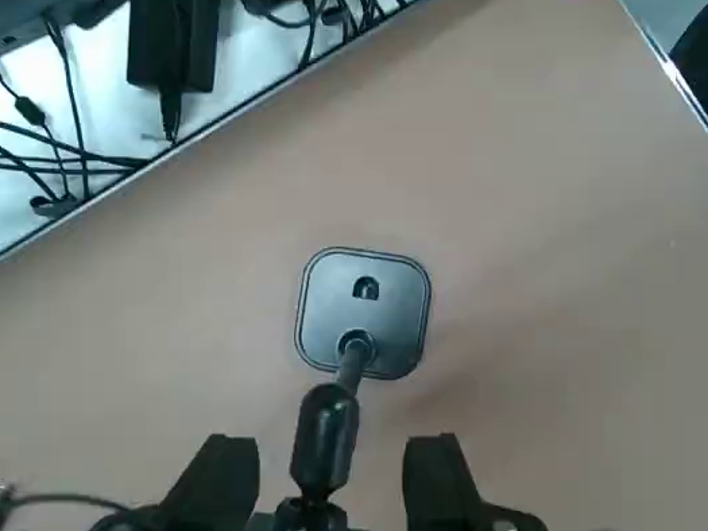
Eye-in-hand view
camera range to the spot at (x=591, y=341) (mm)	509
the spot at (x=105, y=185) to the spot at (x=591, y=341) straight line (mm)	518
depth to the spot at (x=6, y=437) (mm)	520
